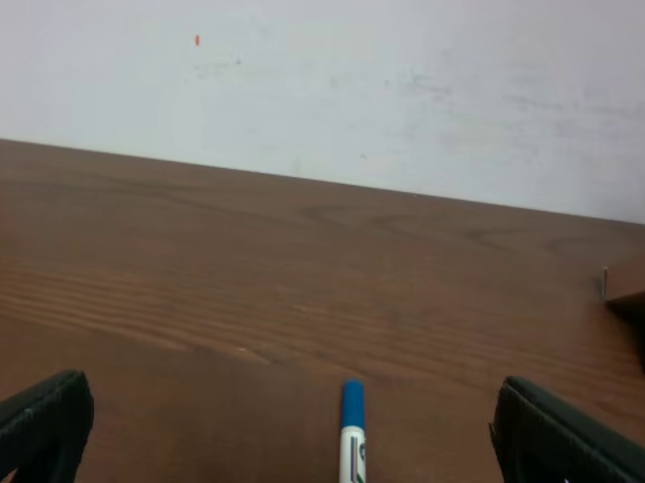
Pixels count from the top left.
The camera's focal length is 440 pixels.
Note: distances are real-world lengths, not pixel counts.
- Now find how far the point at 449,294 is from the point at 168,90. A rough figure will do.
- approx. 44 centimetres
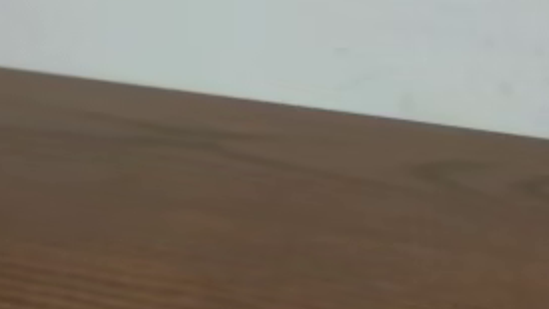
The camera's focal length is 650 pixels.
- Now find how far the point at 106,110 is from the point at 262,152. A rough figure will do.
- approx. 17 centimetres
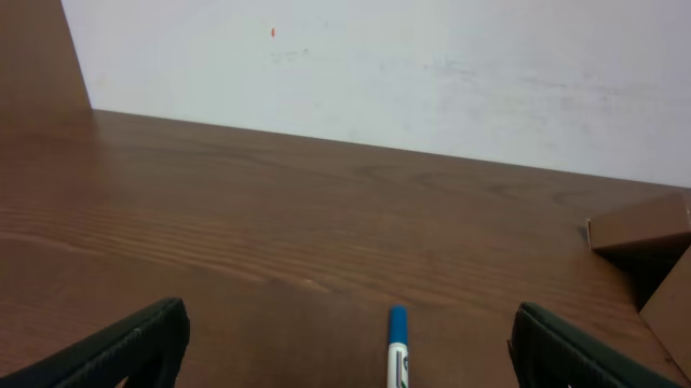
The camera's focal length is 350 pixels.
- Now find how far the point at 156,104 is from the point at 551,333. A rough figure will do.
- approx. 71 centimetres
